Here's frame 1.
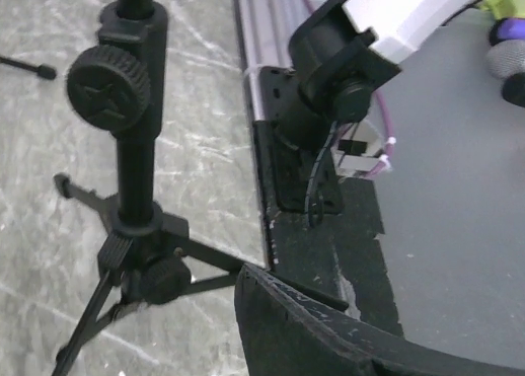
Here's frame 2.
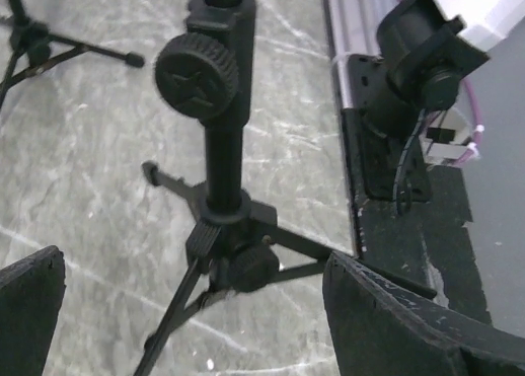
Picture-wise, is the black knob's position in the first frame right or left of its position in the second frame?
Left
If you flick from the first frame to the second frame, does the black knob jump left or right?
Right
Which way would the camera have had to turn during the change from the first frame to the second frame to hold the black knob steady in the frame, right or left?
Right
